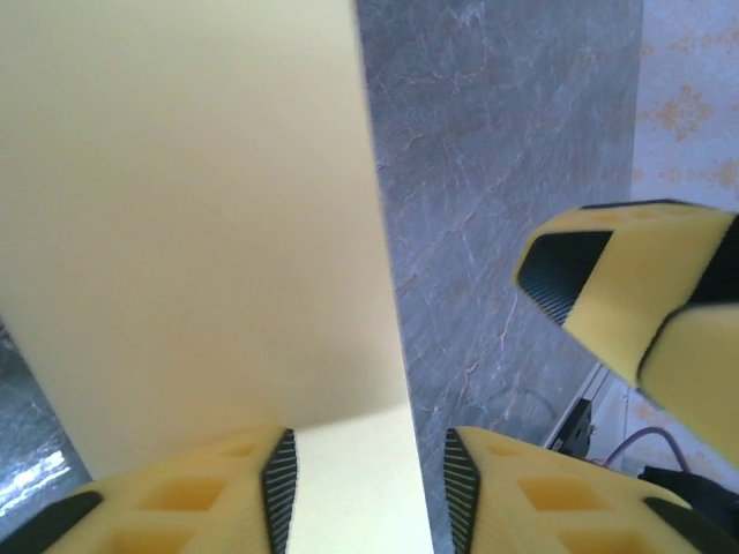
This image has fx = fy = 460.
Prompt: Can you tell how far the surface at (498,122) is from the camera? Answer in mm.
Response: 255 mm.

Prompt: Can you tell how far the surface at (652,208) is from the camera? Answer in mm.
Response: 134 mm.

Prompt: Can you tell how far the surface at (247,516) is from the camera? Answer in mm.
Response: 65 mm.

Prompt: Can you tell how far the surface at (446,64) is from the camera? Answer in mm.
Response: 210 mm.

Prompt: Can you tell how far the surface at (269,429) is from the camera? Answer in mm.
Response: 86 mm.

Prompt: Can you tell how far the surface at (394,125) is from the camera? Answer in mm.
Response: 188 mm.

